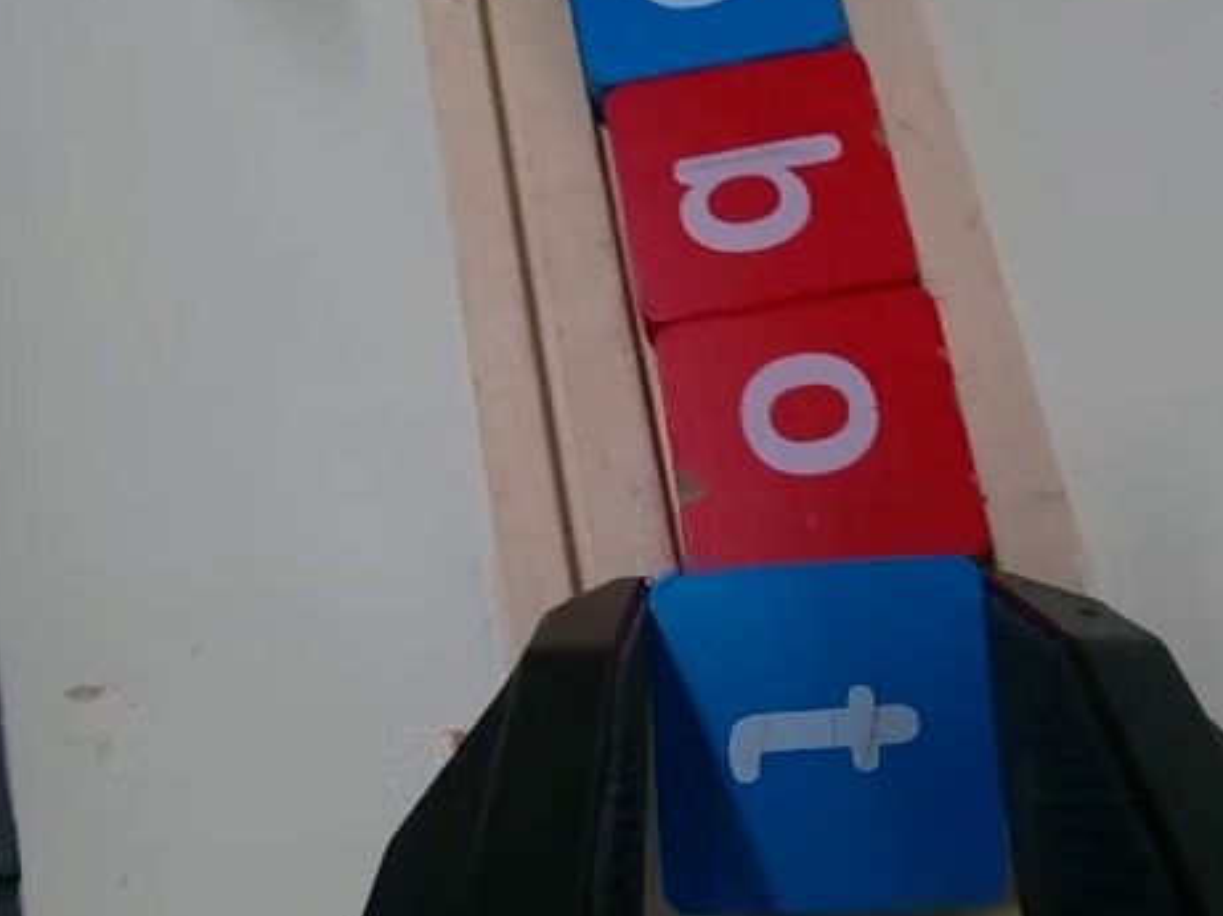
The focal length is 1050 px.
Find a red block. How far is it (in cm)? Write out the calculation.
Location: (754, 168)
Edge pixels: (623, 206), (890, 162)
Size in pixels = sqrt((890 - 623)^2 + (206 - 162)^2) = 271 px
Real size: about 2.9 cm
Distance from the camera = focal length * real size / size in pixels = 1050 * 2.9 / 271 = 11.2 cm
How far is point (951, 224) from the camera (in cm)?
12.4
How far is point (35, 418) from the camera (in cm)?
13.9
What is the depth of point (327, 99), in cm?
14.8
